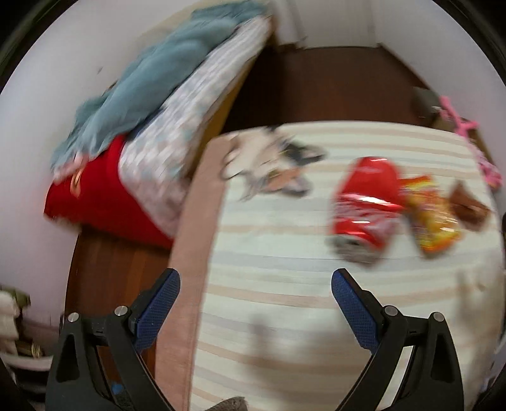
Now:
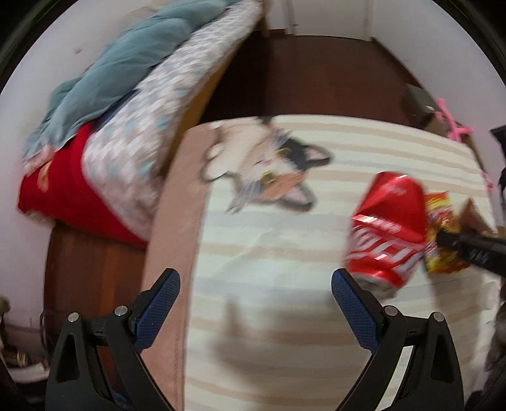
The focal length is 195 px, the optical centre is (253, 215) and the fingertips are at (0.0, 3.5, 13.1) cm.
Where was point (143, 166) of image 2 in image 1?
[173, 170]
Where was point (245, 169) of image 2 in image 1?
[255, 168]
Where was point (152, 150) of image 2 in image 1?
[180, 156]
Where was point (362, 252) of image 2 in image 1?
[343, 219]
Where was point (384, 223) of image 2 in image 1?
[361, 196]
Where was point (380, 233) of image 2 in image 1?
[358, 204]
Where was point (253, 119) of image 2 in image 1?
[262, 128]
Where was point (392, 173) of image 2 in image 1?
[371, 157]
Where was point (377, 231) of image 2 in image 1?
[356, 203]
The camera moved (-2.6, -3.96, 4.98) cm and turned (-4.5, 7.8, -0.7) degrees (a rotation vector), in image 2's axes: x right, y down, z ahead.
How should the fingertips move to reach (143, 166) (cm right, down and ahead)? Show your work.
Match in image 1: (173, 170)
Lens distortion: too large to triangulate
Depth by eye ~ 27.7 cm
Right of the camera ~ -18.1 cm
Down from the camera ~ -7.9 cm
Offset = (right, down, depth) - fingertips = (-18.1, -7.9, 27.7) - (0.0, 3.5, 13.1) = (-18.1, -11.4, 14.6) cm
If I closed now, would that point be between the fingertips? no
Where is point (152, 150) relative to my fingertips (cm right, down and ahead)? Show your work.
Match in image 1: (180, 156)
Lens distortion: too large to triangulate
Depth by eye ~ 28.2 cm
Right of the camera ~ -16.8 cm
Down from the camera ~ -10.9 cm
Offset = (right, down, depth) - fingertips = (-16.8, -10.9, 28.2) - (0.0, 3.5, 13.1) = (-16.8, -14.4, 15.1) cm
If I closed now, would that point be between the fingertips? no
